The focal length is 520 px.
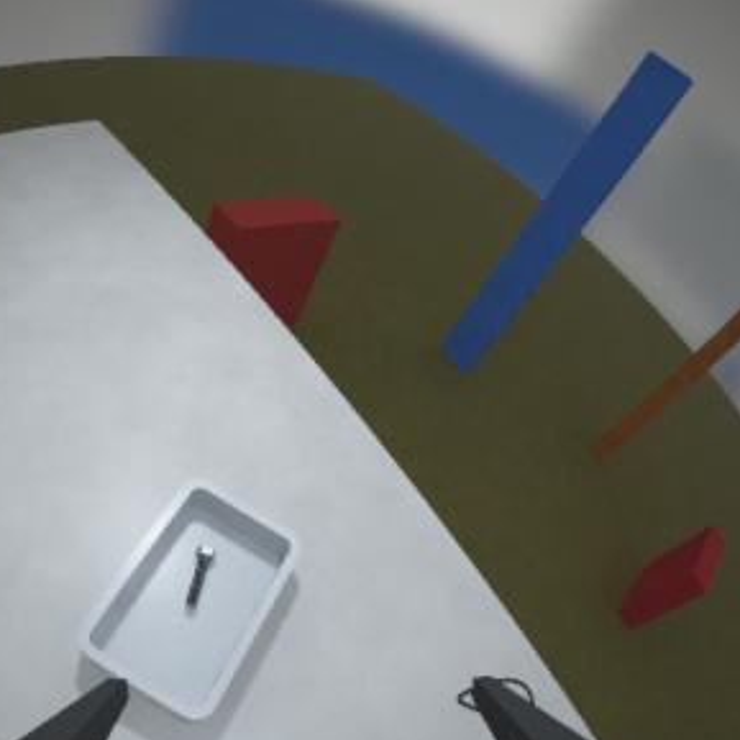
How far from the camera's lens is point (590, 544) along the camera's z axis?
1711 mm

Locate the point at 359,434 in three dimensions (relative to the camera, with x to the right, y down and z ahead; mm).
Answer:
(-9, 58, 471)

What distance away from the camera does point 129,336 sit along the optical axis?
0.441m

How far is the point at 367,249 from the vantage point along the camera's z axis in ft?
7.894

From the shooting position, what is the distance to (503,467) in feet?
5.795

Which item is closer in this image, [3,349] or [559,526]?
[3,349]

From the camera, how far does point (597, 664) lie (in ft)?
4.475

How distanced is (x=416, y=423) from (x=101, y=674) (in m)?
1.509

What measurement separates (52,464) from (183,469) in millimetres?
100

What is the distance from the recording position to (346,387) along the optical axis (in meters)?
1.699

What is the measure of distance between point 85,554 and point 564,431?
207.0cm

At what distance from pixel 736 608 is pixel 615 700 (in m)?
1.183

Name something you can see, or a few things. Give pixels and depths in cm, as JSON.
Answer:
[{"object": "tray", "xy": [162, 590], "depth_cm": 29.8}]

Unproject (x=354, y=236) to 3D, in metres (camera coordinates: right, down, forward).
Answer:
(-0.062, -0.635, 2.447)

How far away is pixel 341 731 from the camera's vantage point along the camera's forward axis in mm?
281

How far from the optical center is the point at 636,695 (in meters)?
1.344
